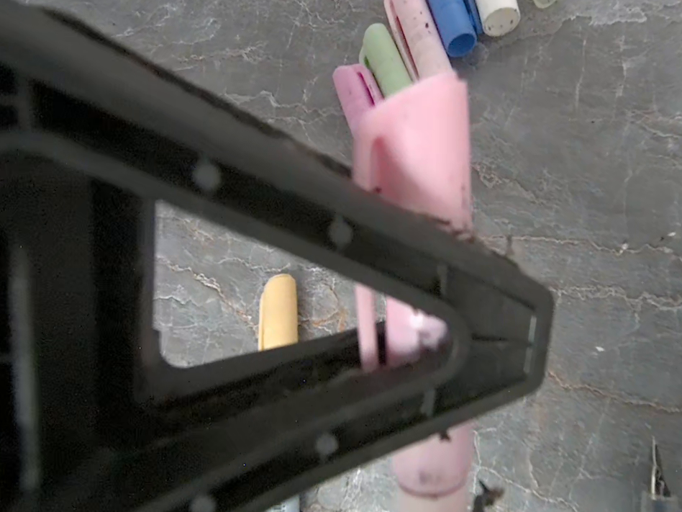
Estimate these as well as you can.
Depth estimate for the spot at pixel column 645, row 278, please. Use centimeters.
15.2

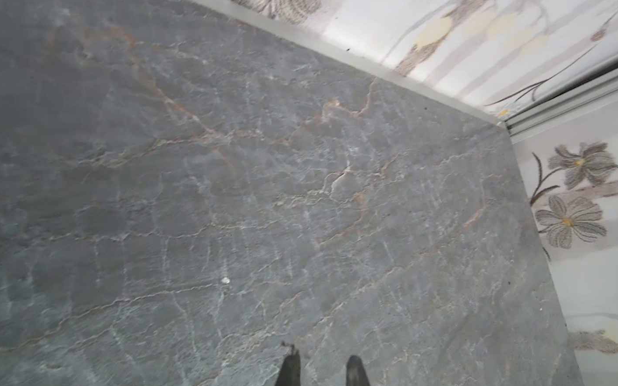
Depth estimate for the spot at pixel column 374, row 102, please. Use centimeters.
32.8

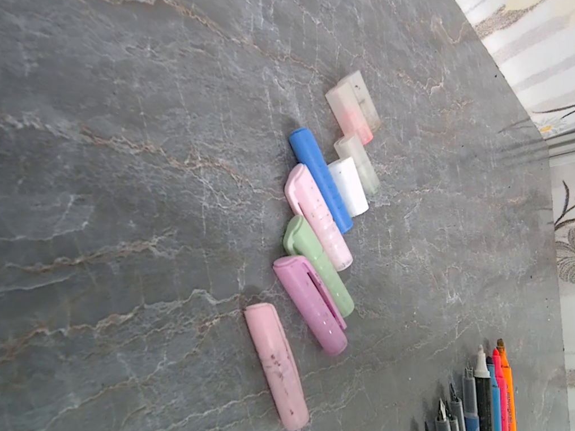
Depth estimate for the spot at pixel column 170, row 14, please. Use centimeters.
16.3

